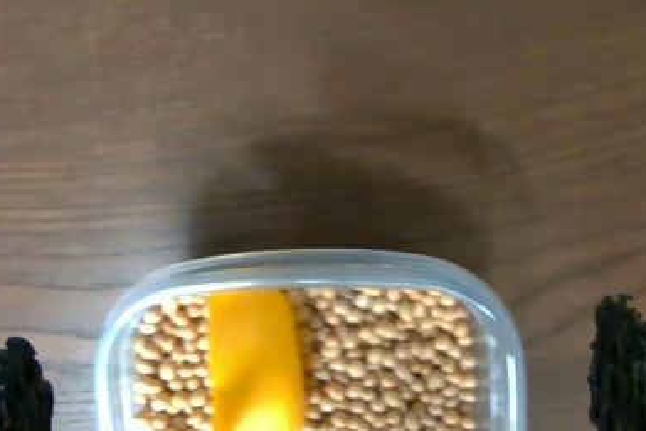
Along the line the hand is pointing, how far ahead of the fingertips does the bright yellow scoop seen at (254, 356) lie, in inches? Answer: approx. 3.2 inches
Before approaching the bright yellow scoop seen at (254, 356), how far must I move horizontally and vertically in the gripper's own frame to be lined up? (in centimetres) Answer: 1.6 centimetres left / 6.8 centimetres down
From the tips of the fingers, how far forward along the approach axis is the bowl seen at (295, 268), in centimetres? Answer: approx. 9.7 centimetres
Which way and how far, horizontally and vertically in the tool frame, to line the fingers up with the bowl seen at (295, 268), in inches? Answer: 0.1 inches left / 1.7 inches down
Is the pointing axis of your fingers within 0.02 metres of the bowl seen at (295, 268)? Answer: no
